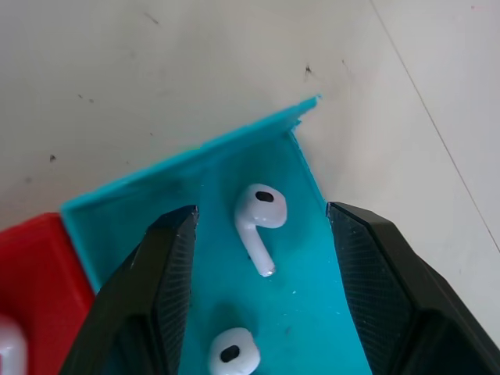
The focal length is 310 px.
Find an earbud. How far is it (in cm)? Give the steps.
Location: (235, 355)
Edges: (210, 351), (258, 351)
Apparent size = 258 − 210 = 48 px
Physical size ≈ 1.7 cm
Distance from the camera = focal length × physical size ÷ apparent size = 310 × 1.7 ÷ 48 = 11.0 cm
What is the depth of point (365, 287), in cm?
7.4
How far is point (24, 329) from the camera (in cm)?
8.9
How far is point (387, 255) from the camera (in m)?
0.066
